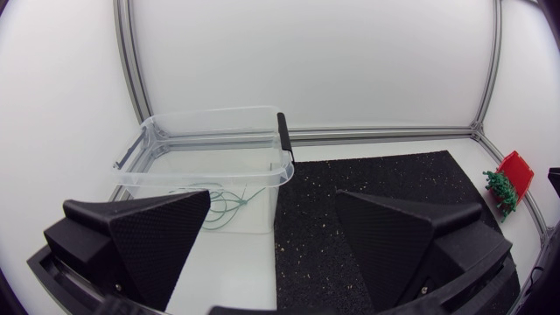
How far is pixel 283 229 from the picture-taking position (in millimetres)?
332

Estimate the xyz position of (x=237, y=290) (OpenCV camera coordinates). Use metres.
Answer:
(-0.054, 0.234, 0.248)

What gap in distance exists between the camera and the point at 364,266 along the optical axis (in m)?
0.069

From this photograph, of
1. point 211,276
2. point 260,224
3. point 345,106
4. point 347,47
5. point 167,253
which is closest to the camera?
point 167,253

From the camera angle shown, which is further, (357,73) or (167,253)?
(357,73)

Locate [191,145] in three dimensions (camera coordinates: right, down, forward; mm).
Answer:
(-230, 9, 535)

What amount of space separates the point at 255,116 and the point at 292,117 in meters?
0.214

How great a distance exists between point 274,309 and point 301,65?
51.9 cm

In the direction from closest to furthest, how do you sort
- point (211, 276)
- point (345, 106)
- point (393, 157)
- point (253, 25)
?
point (211, 276)
point (253, 25)
point (393, 157)
point (345, 106)

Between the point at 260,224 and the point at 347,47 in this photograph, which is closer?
the point at 260,224

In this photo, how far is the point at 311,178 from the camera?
1.431 ft

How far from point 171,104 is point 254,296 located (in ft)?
1.707

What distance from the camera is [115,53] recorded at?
1.146ft

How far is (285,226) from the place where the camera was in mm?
338

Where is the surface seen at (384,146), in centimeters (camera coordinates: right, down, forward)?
(34.9, 1.3, 54.3)

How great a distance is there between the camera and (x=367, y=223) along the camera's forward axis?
0.235 feet

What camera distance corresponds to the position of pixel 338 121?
572 mm

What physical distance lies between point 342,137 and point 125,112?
0.619 meters

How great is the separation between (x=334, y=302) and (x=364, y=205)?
25.8 centimetres

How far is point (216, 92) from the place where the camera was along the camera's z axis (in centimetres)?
50.9

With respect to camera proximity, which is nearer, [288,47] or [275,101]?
[288,47]

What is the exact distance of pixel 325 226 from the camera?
0.332m

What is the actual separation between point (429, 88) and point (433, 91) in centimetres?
2.9
